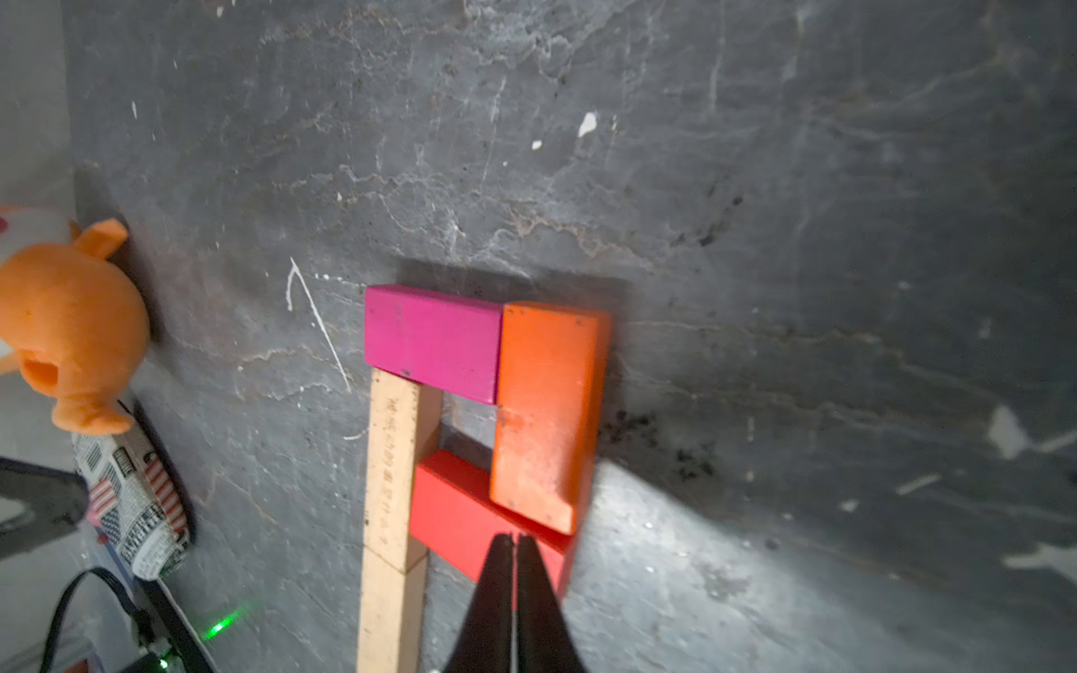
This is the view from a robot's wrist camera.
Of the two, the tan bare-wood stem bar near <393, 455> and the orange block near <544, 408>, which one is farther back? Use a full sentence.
Measured from the camera, the farther of the tan bare-wood stem bar near <393, 455> and the orange block near <544, 408> is the tan bare-wood stem bar.
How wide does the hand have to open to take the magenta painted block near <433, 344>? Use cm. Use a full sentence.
The real-world width of the magenta painted block near <433, 344> is close to 3.0 cm.
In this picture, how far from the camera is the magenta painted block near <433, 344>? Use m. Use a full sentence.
The magenta painted block near <433, 344> lies at roughly 0.125 m from the camera.
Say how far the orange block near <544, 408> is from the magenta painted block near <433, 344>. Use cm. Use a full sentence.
The orange block near <544, 408> and the magenta painted block near <433, 344> sit about 4.3 cm from each other.
